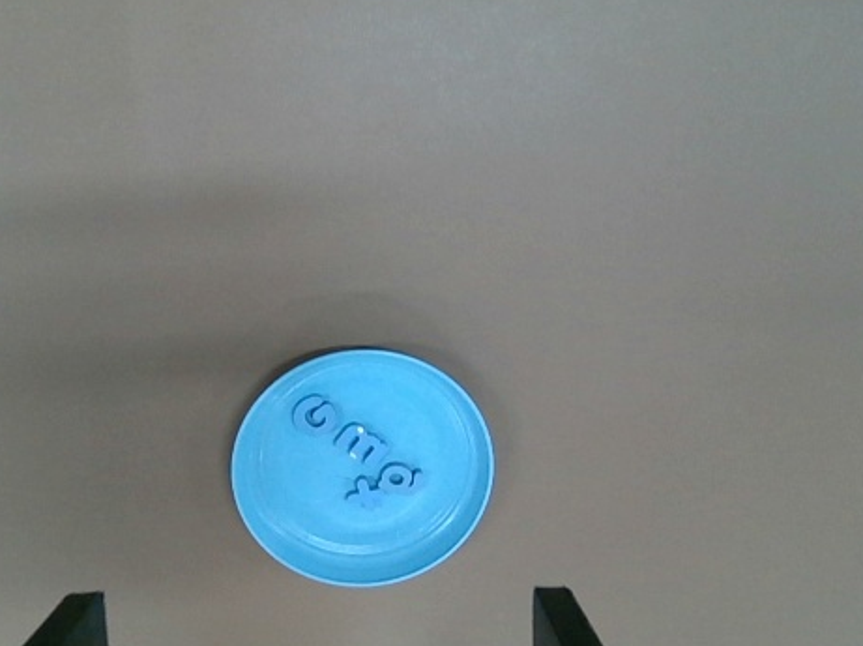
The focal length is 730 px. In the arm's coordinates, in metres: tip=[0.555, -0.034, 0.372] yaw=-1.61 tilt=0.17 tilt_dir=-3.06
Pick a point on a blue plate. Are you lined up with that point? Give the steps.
Blue plate: pixel (360, 467)
Going straight down, the gripper lands at: (336, 275)
Offset right in the picture ≈ 0.016 m
Offset up in the picture ≈ -0.150 m
Picture right, in the arm's axes = (cos(yaw), sin(yaw)) = (cos(-1.61), sin(-1.61)) = (-0.039, -0.999)
Picture up, in the arm's axes = (-sin(yaw), cos(yaw)) = (0.999, -0.039)
Move = offset right * picture right + offset up * picture up = 0.016 * (-0.039, -0.999) + (-0.150) * (0.999, -0.039) = (-0.150, -0.010) m
Goal = tip + move = (0.555, -0.034) + (-0.150, -0.010) = (0.405, -0.044) m
Distance to move = sqrt((-0.150)^2 + (-0.010)^2) = 0.150 m
Lined up (within 0.02 m)? 0.150 >= 0.02, so no
